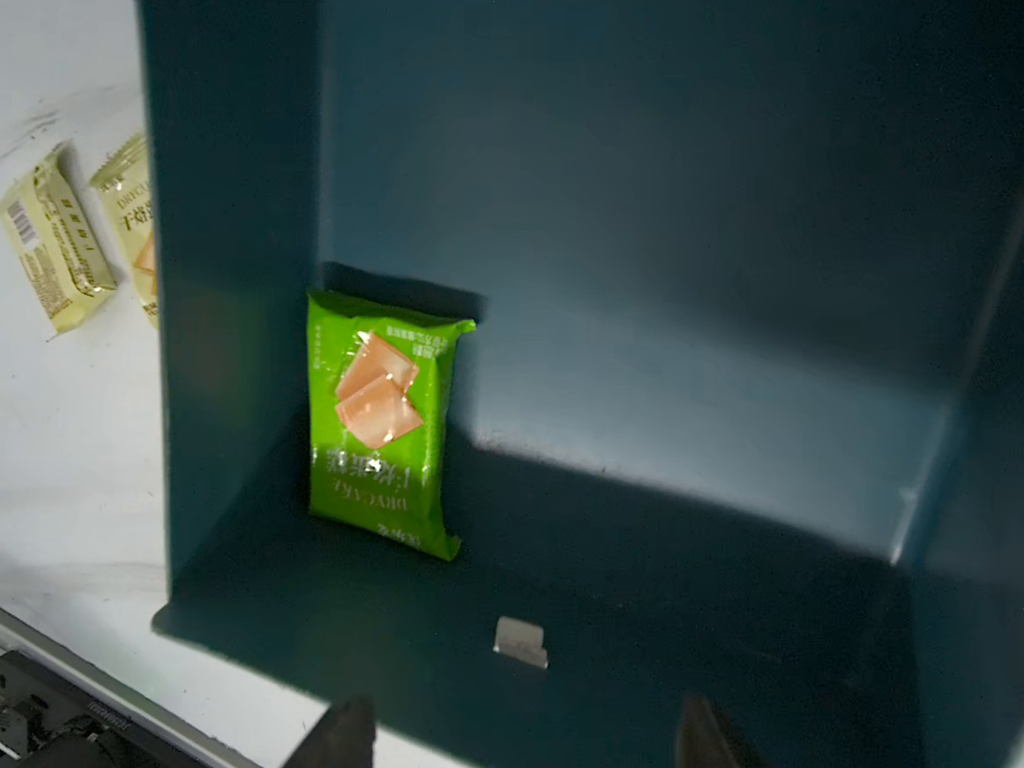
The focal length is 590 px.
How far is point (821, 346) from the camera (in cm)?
16.1
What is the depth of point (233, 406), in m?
0.17
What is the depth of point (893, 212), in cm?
14.9
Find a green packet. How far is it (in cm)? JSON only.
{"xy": [381, 351], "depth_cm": 17.8}
